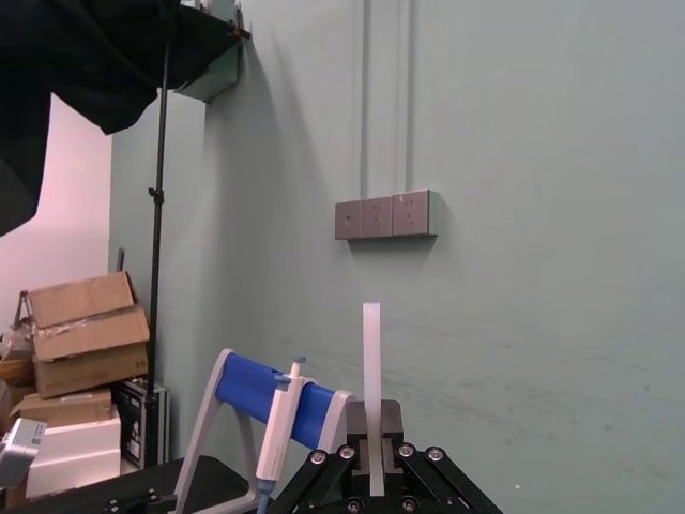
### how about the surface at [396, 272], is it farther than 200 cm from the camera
No

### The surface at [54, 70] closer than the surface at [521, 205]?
No

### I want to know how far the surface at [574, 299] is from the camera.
64.9 cm

